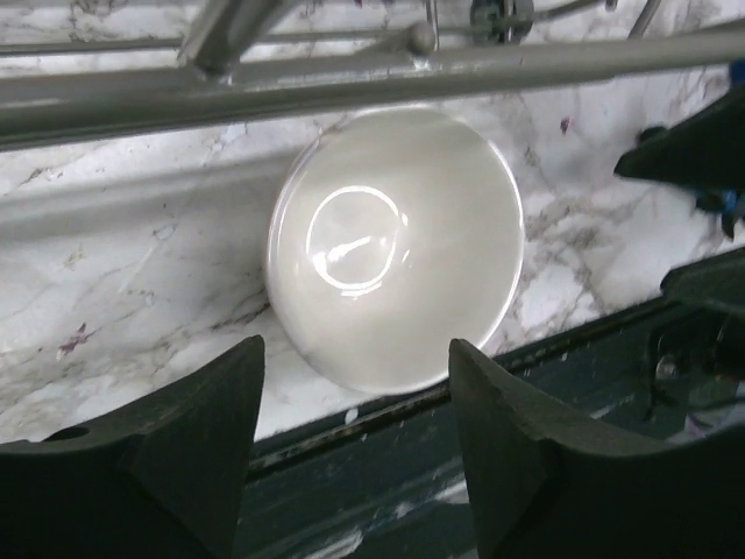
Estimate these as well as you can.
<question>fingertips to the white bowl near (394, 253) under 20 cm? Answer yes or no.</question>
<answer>yes</answer>
